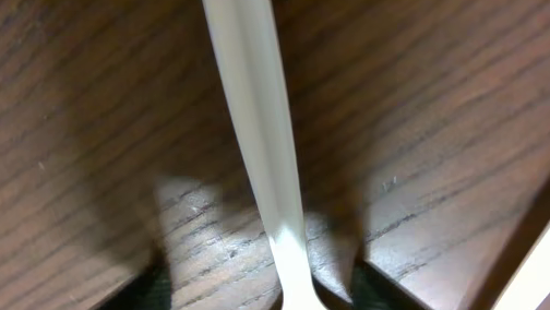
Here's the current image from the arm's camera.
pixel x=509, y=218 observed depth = 9 cm
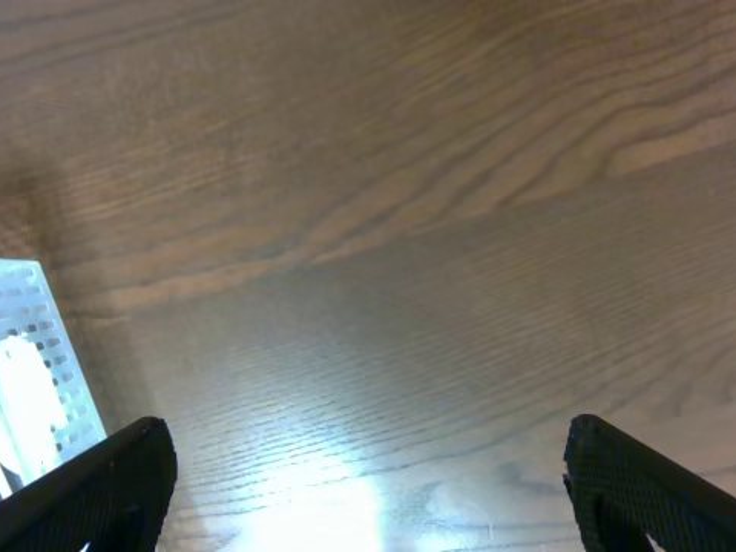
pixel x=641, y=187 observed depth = 35 cm
